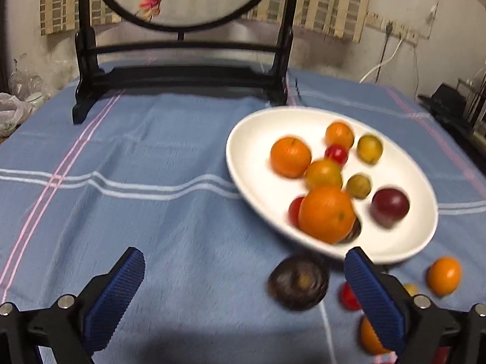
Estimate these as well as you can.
With the camera unmoved, the horizontal direction the red tomato @ (335, 152) must move in to be centred is left.
The translation of the red tomato @ (335, 152) that puts it where the white plate @ (266, 191) is, in camera coordinates, is 0.086m to the left, 0.045m down and 0.030m back.
